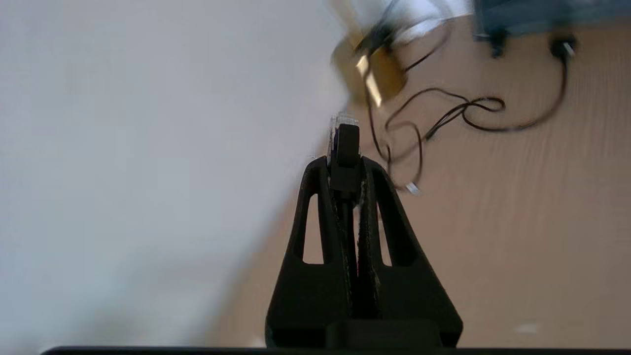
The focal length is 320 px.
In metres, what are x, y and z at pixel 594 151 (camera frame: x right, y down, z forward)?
(0.311, -0.034, 0.352)

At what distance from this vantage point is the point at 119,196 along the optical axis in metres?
0.374

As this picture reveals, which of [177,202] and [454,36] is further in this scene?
[454,36]

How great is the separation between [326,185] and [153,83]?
38.0 centimetres

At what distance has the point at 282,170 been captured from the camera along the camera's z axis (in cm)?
55.6

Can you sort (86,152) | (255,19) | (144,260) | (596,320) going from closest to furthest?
(596,320), (86,152), (144,260), (255,19)

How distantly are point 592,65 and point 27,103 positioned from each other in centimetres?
67.4

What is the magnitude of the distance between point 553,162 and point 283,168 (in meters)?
0.383

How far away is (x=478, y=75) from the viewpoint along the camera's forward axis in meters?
0.526

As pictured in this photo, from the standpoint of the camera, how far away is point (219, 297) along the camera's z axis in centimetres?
47.2

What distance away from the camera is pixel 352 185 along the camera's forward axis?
0.368 ft

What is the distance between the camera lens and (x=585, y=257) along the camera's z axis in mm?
294

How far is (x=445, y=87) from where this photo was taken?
0.547m

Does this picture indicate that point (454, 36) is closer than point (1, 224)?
No

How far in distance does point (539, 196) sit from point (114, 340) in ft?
1.716

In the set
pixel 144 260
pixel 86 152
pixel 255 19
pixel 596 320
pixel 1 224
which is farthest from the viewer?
pixel 255 19

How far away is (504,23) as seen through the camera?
54.6cm

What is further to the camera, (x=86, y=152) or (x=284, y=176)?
(x=284, y=176)

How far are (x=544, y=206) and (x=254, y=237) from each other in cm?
39.2

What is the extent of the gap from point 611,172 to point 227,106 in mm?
475

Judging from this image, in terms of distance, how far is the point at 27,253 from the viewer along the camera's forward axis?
31.6 cm

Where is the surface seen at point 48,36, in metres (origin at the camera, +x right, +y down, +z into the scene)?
(-0.278, -0.150, 0.328)

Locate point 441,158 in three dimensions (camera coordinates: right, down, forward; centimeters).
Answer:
(17.9, -3.3, 45.4)
